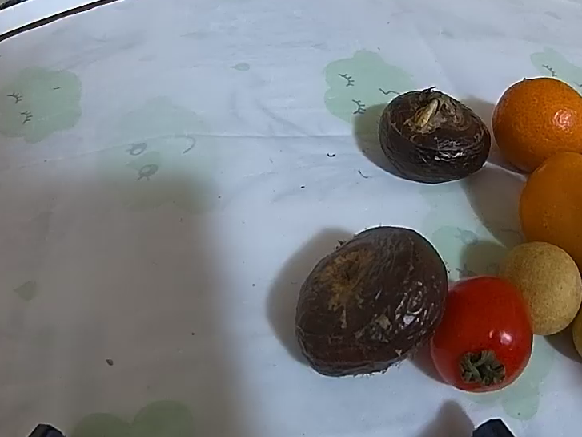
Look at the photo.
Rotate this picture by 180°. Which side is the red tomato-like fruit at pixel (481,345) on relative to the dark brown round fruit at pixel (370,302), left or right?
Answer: left
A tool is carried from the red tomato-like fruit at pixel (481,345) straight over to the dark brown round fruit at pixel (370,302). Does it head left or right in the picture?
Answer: left
